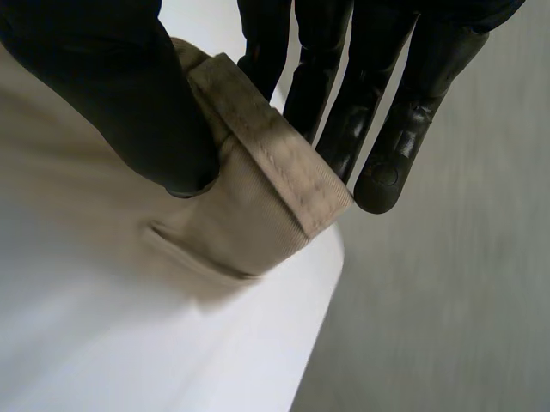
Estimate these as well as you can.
**Question:** How far away from the viewer does the surface at (313, 371) sit?
[A] 125 millimeters
[B] 832 millimeters
[C] 235 millimeters
[D] 442 millimeters
**Answer:** B

**Question:** The surface at (19, 294) is less than 100 millimeters from camera, true?
[A] No
[B] Yes
**Answer:** A

**Question:** Find the distance between the surface at (178, 359) and the surface at (337, 307).
[A] 355 millimeters
[B] 545 millimeters
[C] 837 millimeters
**Answer:** B

